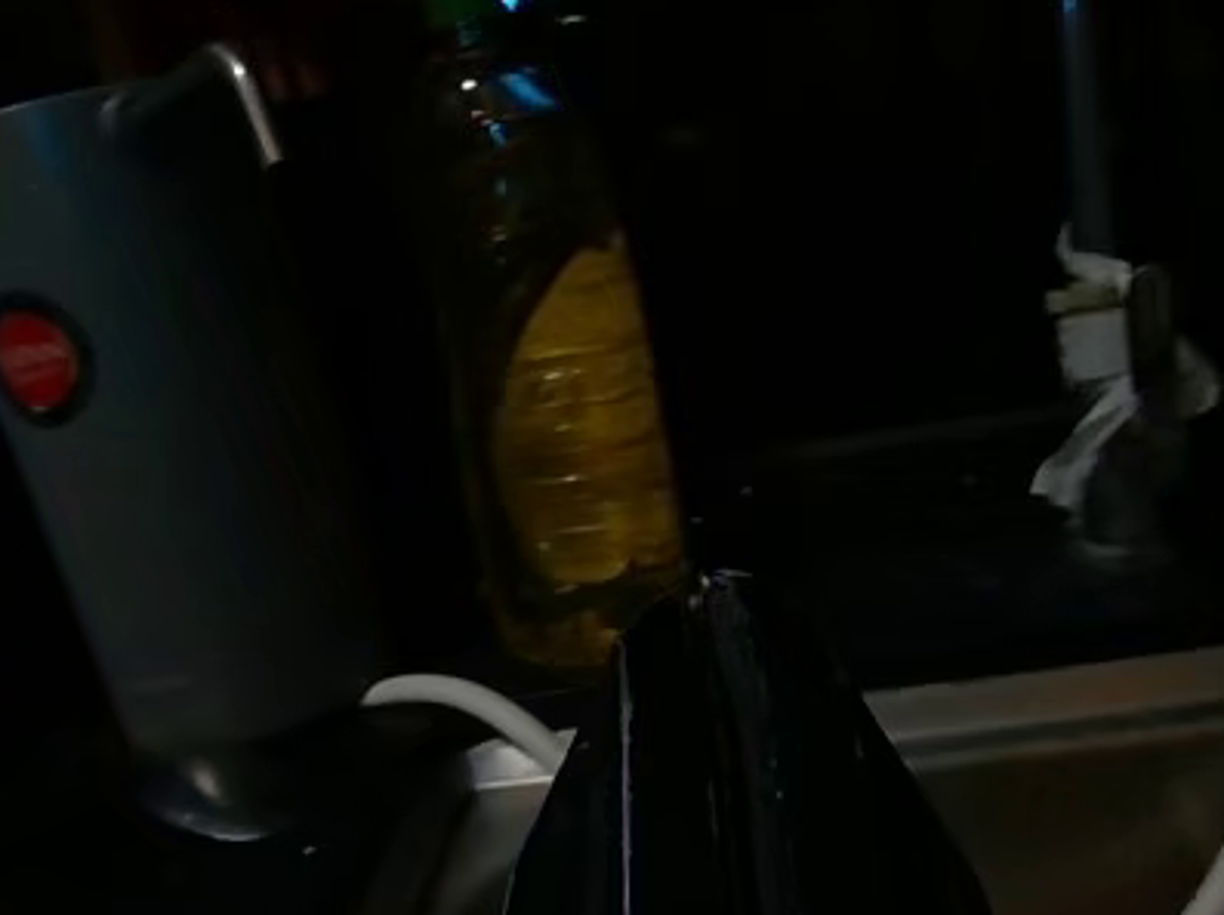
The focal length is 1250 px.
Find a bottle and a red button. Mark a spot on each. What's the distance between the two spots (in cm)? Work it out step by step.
Bottle: at (559, 426), depth ≈ 47.6 cm
Red button: at (38, 361), depth ≈ 42.0 cm
Difference in the image plane ≈ 17.5 cm
Depth difference = 47.6 − 42.0 = 5.6 cm
Total distance = √(difference in the image plane² + depth difference²) = √(17.5² + 5.6²) = 18.4 cm
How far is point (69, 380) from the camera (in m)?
0.419
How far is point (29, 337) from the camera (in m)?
0.419
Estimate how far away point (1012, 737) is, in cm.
42.2
